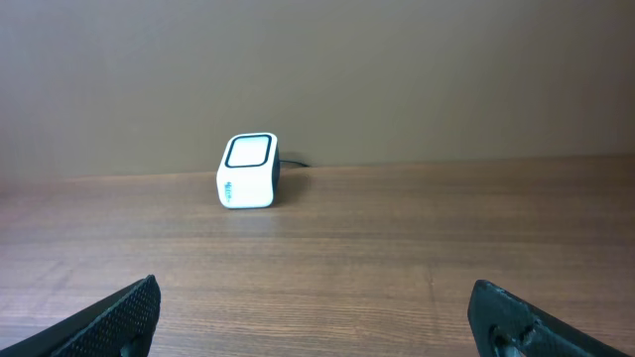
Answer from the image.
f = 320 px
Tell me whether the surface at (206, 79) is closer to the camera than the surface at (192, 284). No.
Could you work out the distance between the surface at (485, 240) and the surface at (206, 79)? ~20.6 inches.
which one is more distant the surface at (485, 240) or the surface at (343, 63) The surface at (343, 63).
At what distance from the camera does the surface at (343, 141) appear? ~24.3 inches.
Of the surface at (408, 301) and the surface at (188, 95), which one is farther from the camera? The surface at (188, 95).
